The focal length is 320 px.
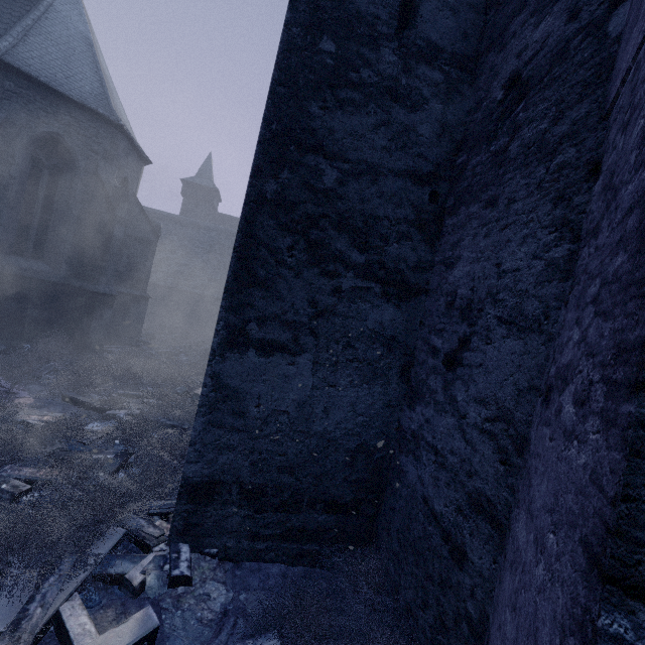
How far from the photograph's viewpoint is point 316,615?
2.91m

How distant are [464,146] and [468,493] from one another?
3.90 metres

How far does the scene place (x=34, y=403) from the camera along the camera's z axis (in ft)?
21.3

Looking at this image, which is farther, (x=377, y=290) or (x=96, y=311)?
(x=96, y=311)

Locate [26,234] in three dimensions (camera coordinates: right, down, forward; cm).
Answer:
(-856, -255, 933)

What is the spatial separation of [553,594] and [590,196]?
7.67 feet

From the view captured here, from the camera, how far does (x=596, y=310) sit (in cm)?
151

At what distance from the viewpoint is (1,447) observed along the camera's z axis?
454cm

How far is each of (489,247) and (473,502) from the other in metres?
2.28

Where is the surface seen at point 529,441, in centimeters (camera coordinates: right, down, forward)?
(140, 81, 218)

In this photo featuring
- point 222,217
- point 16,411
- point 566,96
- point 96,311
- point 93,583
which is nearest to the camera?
point 566,96

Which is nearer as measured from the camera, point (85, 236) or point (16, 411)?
point (16, 411)

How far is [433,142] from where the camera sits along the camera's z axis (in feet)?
13.4

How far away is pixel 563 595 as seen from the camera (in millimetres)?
1085

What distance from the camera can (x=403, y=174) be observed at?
4.00 metres

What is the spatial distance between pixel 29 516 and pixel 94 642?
1673 mm

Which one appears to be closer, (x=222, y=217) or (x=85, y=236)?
(x=85, y=236)

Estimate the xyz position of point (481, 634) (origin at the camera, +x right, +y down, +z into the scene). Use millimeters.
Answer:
(1125, 2210, 2285)

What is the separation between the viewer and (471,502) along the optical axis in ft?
8.68

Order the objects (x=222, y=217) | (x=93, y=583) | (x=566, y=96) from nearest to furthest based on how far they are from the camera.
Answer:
(x=566, y=96) → (x=93, y=583) → (x=222, y=217)

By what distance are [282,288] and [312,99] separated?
2.24 m

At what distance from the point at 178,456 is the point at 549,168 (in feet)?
20.6

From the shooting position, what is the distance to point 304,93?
3.74 meters
